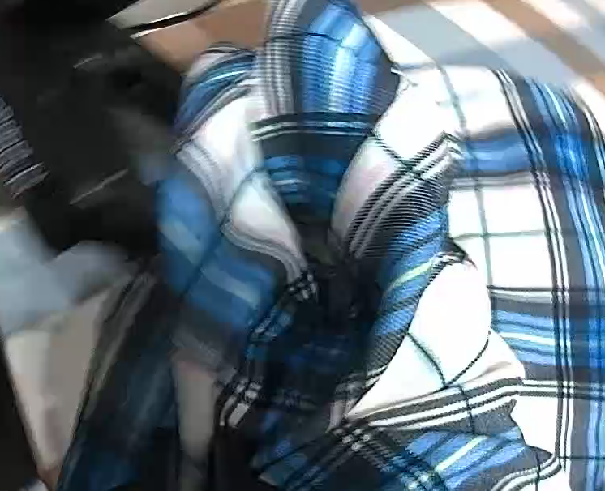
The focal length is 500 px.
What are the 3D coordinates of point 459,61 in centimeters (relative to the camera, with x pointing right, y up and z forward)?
(10.9, 12.5, 31.2)

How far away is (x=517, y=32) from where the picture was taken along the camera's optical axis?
0.35 metres

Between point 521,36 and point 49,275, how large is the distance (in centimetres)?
37.1

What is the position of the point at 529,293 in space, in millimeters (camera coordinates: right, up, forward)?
(85, -15, 173)

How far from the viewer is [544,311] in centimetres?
17.0

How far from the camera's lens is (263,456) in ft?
0.37

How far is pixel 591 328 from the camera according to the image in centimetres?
16.9

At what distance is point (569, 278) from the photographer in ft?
0.57

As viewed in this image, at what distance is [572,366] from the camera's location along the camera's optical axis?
164 millimetres

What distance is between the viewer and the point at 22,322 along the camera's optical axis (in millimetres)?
196

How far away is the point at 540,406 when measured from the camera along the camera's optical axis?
0.16m
